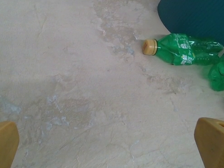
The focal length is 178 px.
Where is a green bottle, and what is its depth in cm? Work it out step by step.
Location: (184, 49)
Endpoints: (143, 47), (219, 51)
Size in pixels = sqrt((219 - 143)**2 + (51 - 47)**2) = 76 px
Actual size ~ 15.6 cm
Depth = focal length * actual size / size in pixels = 178 * 15.6 / 76 = 36.5 cm
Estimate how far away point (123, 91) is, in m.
0.290
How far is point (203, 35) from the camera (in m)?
0.380
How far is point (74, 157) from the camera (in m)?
0.215
